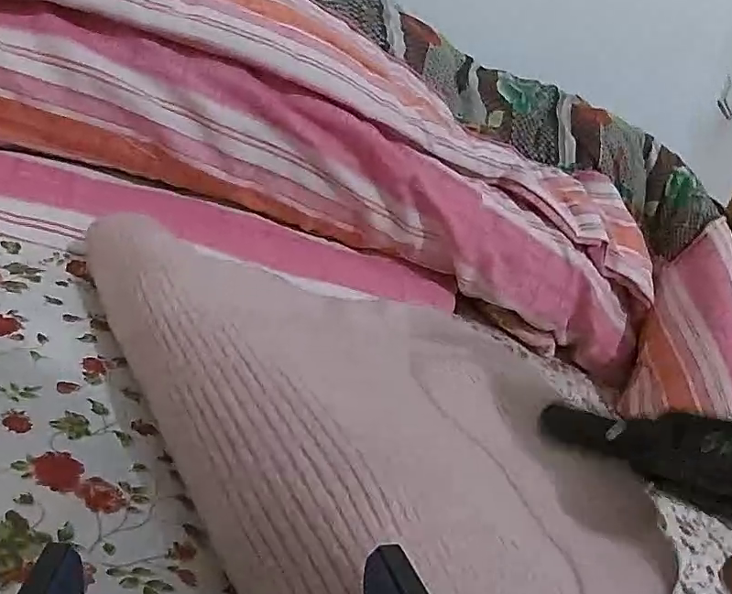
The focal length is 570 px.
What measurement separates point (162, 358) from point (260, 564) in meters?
0.098

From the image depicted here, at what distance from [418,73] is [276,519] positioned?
535mm

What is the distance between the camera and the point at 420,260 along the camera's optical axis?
51.4 centimetres

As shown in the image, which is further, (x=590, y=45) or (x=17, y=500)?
(x=590, y=45)

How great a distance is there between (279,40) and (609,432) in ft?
1.127

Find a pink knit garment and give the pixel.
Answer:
[351,442]

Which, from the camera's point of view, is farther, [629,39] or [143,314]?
[629,39]

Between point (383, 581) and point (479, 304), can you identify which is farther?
point (479, 304)

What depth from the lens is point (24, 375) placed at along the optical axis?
184 millimetres

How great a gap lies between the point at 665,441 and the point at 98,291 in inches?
10.52

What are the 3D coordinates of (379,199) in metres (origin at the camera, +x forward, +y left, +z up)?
(0.464, -0.013, 0.081)

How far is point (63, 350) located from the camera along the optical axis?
214mm

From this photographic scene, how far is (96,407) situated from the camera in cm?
19.3

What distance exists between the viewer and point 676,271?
65.7cm

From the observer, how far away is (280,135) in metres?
0.410

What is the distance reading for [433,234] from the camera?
489 millimetres

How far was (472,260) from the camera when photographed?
1.673 feet

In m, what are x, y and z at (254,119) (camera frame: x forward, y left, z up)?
(0.397, 0.076, 0.133)
